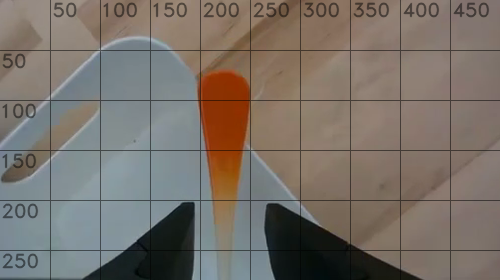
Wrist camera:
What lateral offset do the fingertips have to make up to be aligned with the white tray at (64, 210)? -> 10.2 cm left
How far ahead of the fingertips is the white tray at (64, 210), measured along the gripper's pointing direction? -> Roughly 9.0 cm
